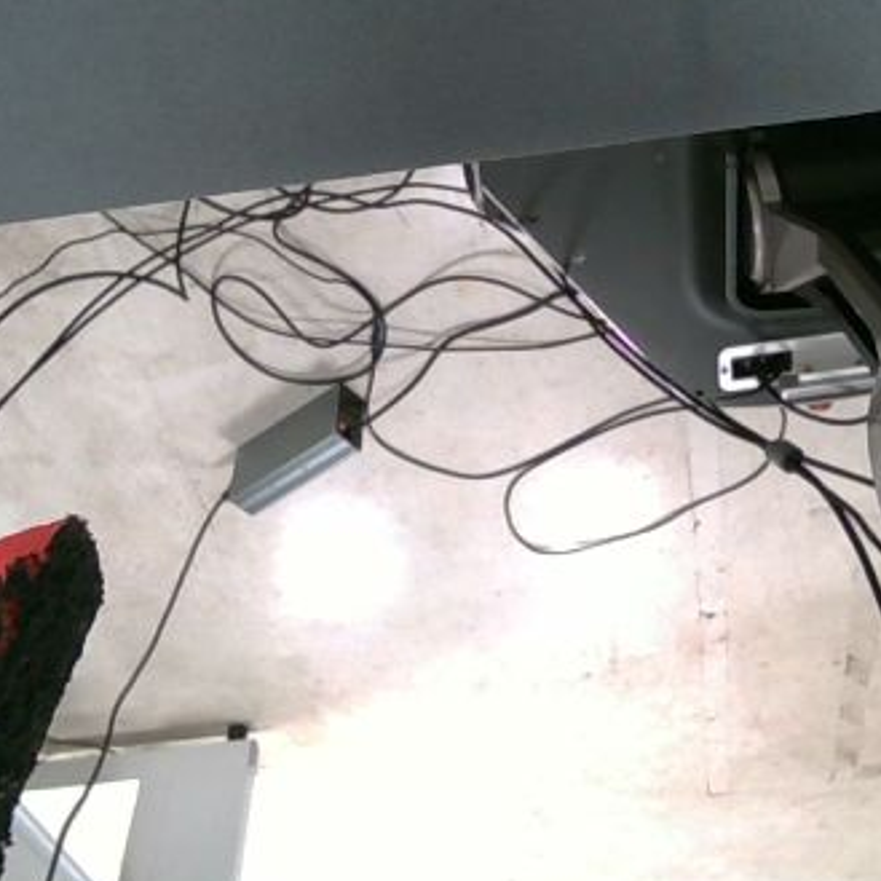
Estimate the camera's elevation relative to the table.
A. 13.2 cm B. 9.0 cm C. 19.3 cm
C
